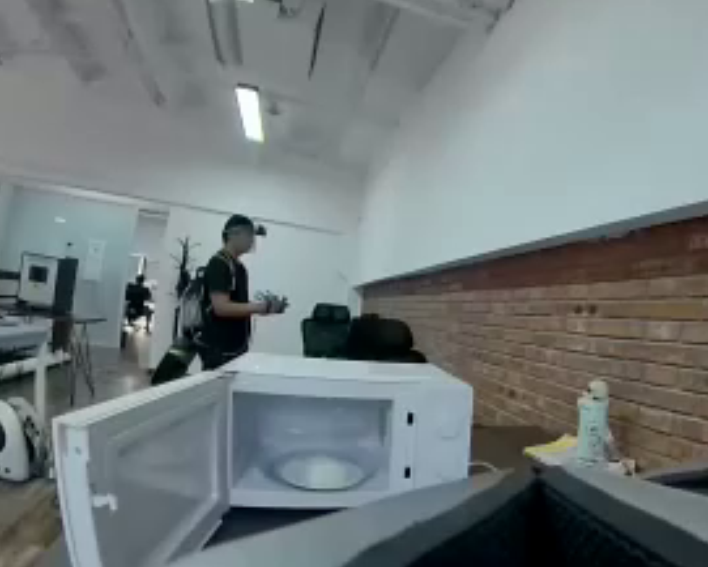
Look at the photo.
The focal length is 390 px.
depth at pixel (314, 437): 38.4 in
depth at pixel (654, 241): 33.3 in
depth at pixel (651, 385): 31.8 in
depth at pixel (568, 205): 42.7 in
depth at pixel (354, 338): 77.8 in
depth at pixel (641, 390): 33.2 in
